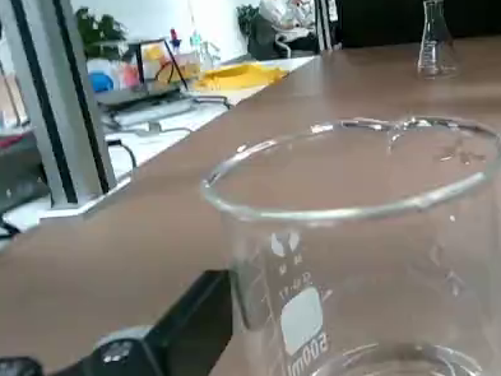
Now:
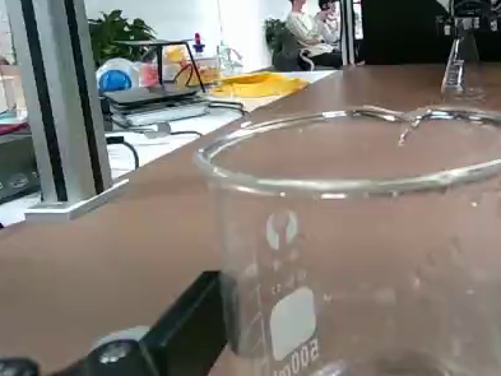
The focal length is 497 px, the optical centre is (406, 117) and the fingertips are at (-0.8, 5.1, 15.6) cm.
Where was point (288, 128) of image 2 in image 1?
[279, 145]
